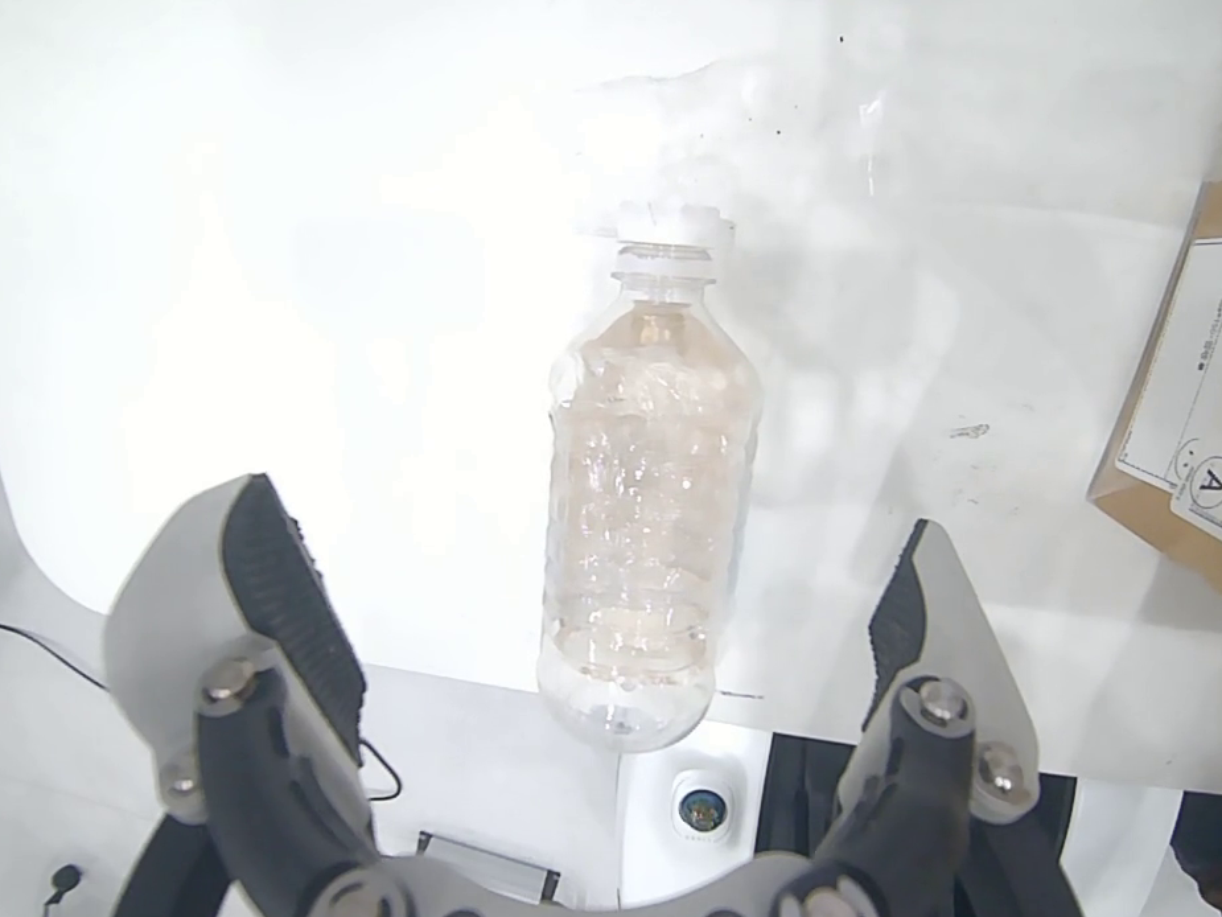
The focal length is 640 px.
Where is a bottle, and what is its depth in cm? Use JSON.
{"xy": [657, 397], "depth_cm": 18.1}
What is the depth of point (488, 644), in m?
0.291
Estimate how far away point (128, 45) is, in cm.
21.8
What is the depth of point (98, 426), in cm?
28.1
